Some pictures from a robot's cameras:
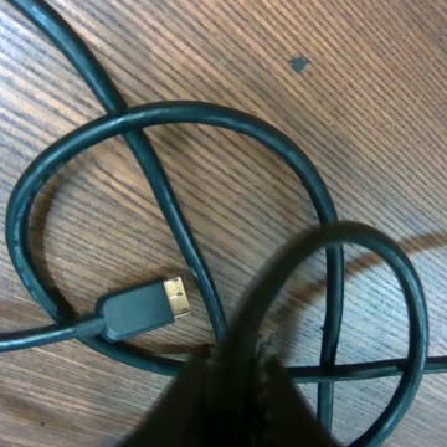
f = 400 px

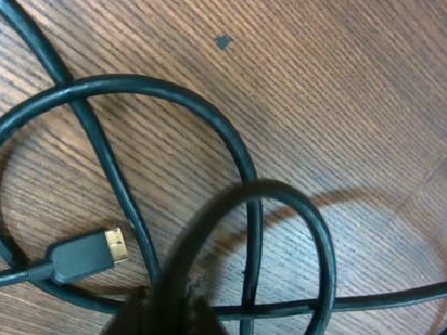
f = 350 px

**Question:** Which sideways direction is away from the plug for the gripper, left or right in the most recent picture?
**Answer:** right

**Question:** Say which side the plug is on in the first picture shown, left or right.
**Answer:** left

